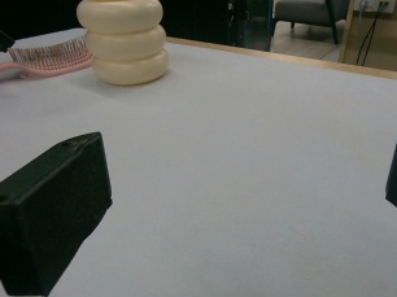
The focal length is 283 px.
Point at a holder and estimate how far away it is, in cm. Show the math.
Location: (122, 39)
Edges: (86, 43), (165, 35)
Size in pixels = √((165 − 86)² + (43 − 35)²) = 79 px
Real size ≈ 9.8 cm
Distance from the camera = focal length × real size / size in pixels = 283 × 9.8 / 79 = 35.1 cm
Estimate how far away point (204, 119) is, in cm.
29.1
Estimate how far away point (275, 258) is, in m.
0.156
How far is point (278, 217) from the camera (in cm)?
18.0
